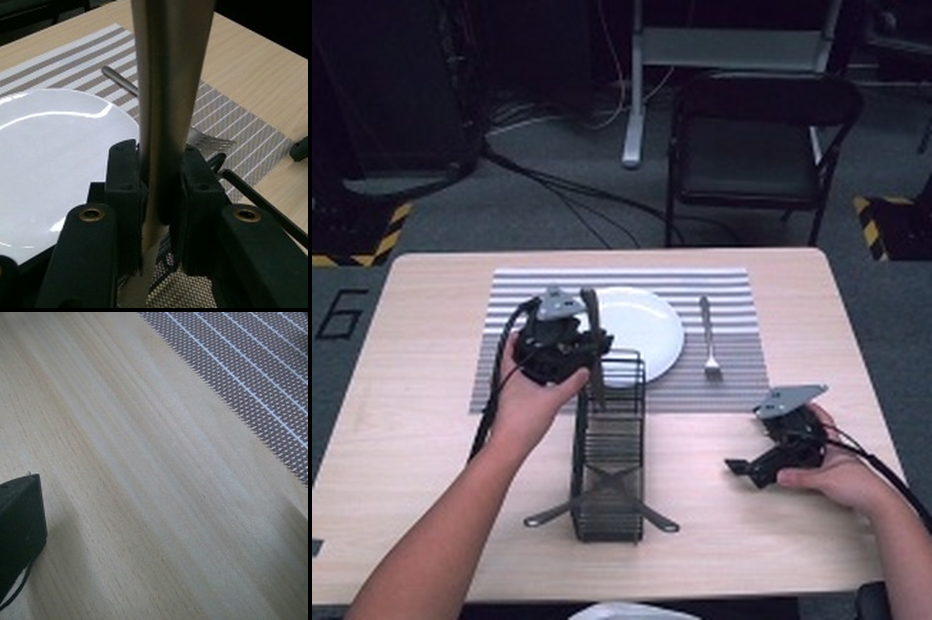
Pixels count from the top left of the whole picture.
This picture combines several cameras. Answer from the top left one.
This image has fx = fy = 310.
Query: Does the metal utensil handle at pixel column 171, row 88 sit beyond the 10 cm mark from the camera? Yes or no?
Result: No
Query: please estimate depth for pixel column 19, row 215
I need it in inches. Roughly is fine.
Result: Around 10 in
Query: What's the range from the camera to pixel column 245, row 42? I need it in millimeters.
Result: Around 460 mm
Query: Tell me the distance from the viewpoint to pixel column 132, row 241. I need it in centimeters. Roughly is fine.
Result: Around 8 cm
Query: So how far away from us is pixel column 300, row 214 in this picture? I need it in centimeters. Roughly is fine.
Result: Around 30 cm
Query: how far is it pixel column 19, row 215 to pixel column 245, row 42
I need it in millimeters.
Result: Around 385 mm
